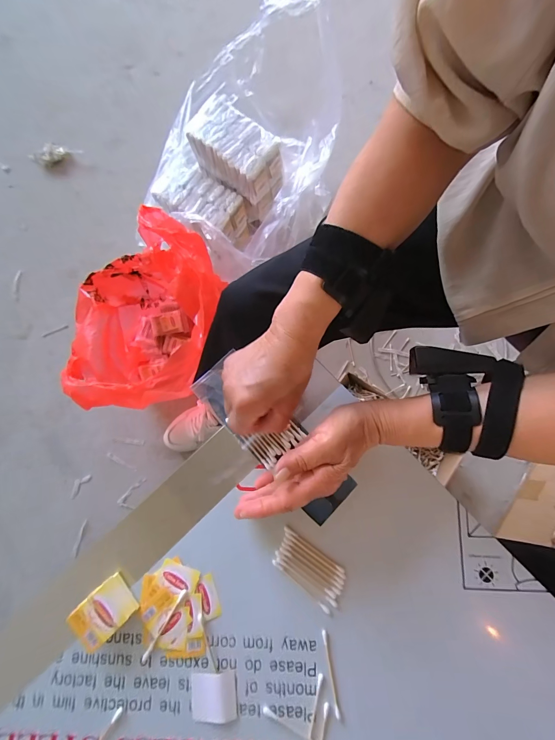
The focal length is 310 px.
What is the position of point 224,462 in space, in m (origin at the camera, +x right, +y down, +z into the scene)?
(-0.058, 0.101, 0.342)

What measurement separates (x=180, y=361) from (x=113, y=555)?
12.29 inches

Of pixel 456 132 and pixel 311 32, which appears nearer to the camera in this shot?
pixel 456 132

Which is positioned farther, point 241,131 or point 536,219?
point 241,131

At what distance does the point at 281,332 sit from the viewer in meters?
0.282

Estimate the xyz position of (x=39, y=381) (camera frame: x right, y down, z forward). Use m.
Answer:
(-0.661, 0.032, 0.871)

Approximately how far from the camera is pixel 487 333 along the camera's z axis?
12.24 inches

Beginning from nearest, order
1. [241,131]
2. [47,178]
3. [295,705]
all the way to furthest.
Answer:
[295,705] < [241,131] < [47,178]

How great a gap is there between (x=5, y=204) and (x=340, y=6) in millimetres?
1196

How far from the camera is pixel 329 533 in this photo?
1.081 ft

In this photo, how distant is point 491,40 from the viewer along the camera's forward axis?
0.169 meters

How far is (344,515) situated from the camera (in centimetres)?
33.3

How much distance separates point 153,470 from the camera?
0.790 meters

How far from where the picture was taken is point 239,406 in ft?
0.883

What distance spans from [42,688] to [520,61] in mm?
608

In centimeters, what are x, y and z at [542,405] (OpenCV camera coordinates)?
(20.0, 2.7, 23.7)

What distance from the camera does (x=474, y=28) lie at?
6.68 inches

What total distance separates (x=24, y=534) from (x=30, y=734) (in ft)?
1.951

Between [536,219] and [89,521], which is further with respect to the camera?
[89,521]

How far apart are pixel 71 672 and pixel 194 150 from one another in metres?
0.922

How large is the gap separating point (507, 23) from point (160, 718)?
574mm

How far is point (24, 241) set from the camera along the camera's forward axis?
93.6 cm

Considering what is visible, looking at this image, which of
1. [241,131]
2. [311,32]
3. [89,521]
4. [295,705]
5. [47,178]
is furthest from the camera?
[47,178]
